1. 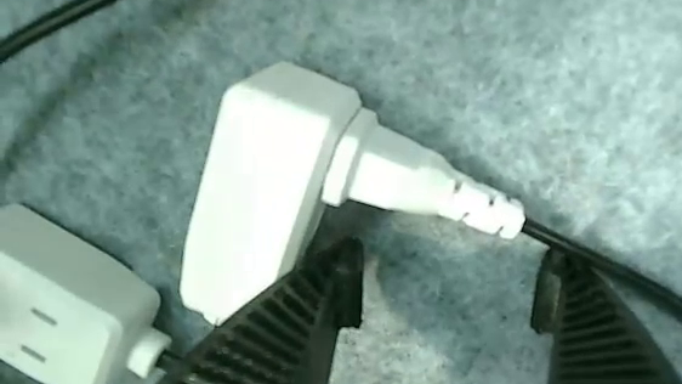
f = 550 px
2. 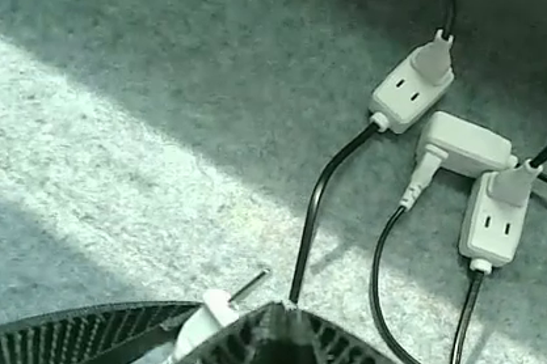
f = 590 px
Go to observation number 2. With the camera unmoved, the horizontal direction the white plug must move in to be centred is left.
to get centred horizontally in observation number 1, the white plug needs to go right.
